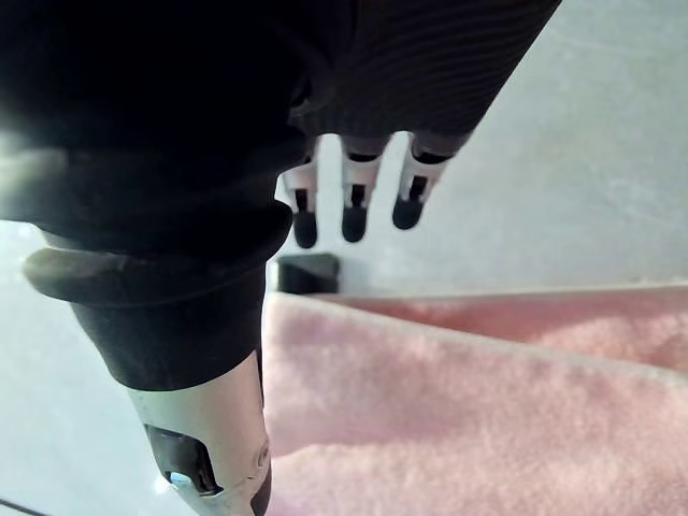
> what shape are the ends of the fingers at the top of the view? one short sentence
The fingertips are rounded.
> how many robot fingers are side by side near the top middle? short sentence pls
There are three fingers side by side.
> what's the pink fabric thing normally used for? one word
Drying
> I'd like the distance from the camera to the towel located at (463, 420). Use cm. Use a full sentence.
The depth of the towel located at (463, 420) is 24.4 cm.
